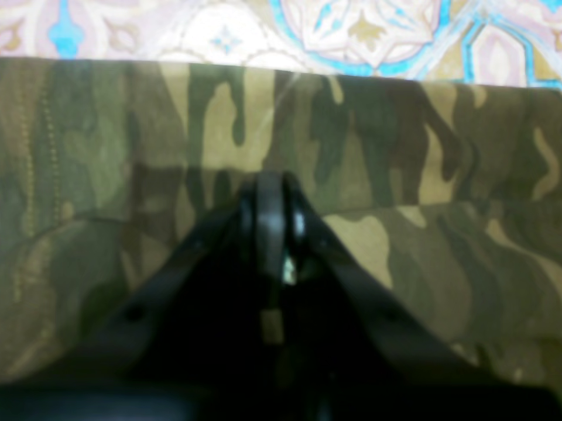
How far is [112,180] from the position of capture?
11.8 cm

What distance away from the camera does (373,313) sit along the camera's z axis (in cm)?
6.6

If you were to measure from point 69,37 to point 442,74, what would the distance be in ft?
0.514

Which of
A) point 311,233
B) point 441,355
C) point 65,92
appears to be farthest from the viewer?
point 65,92

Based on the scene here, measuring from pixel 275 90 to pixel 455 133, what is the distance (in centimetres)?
8.2

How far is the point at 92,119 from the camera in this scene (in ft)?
0.385

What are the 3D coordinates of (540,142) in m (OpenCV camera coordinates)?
(0.120, -0.031, 0.150)

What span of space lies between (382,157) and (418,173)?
0.056 ft

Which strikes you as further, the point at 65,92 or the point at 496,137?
the point at 496,137

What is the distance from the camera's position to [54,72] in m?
0.115

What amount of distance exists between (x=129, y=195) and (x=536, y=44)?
197 mm

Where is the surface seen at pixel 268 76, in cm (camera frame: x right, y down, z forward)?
(-0.5, -5.4, 12.8)

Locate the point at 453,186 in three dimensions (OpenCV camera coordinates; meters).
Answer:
(0.075, -0.010, 0.140)

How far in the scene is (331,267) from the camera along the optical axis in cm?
7.8

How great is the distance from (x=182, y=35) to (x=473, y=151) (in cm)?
13.5

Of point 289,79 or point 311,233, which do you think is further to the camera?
point 289,79

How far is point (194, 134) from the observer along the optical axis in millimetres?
125

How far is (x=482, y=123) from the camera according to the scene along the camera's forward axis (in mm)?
146

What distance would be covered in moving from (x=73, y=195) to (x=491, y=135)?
0.175 meters

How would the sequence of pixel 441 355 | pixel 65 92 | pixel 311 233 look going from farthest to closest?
pixel 65 92 → pixel 311 233 → pixel 441 355

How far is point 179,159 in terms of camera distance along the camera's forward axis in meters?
0.124

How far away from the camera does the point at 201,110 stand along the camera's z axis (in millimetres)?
124
